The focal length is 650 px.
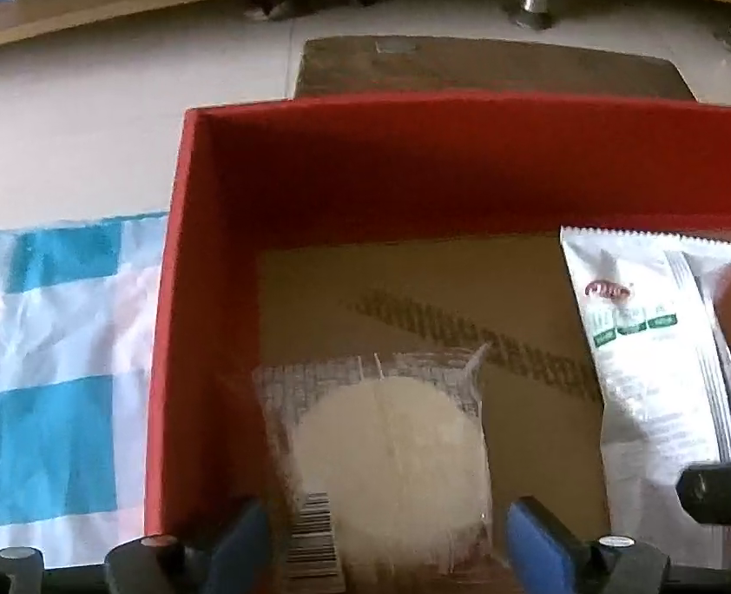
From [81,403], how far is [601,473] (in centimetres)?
19.2

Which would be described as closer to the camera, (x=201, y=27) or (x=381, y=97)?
(x=381, y=97)

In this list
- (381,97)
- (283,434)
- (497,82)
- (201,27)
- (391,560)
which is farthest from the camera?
(201,27)

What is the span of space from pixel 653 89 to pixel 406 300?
0.280 metres

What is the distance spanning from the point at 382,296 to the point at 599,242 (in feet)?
0.289

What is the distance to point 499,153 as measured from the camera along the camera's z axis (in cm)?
25.2

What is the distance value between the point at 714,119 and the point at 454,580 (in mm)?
221

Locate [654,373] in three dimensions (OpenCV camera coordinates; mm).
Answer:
(97, 24, 202)

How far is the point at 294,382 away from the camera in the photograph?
0.185 meters

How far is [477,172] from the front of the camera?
10.16 inches

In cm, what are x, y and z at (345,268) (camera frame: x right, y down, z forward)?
(-0.8, -1.2, 26.9)

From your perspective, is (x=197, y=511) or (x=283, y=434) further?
(x=283, y=434)

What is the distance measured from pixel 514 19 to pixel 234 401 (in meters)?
0.895

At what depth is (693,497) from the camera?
15.6 centimetres

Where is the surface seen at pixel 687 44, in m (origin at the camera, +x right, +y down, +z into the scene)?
(0.520, -0.429, 0.924)

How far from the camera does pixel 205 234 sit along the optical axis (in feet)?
0.704

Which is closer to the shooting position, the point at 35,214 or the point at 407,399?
the point at 407,399

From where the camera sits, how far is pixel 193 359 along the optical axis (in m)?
0.176

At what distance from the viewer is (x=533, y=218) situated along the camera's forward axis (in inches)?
10.98

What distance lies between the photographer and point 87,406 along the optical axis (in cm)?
22.5

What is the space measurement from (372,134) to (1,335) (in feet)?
0.570

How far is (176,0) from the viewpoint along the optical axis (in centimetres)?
77.1

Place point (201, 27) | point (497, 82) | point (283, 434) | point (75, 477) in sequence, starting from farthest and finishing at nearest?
point (201, 27)
point (497, 82)
point (75, 477)
point (283, 434)
